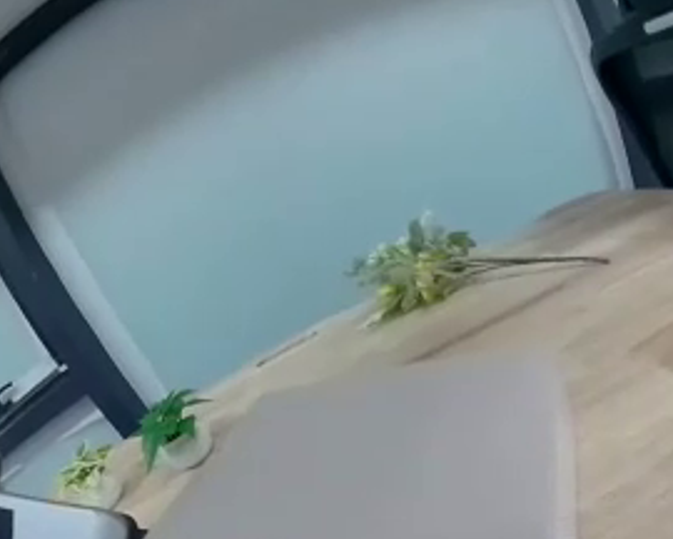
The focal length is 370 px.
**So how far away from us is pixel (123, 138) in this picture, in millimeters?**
963mm

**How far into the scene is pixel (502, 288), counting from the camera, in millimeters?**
429mm

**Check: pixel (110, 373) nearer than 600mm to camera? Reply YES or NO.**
NO

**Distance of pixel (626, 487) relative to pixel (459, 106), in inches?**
40.4in

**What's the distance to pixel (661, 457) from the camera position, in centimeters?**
12.6cm

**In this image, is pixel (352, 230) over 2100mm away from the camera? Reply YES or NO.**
NO

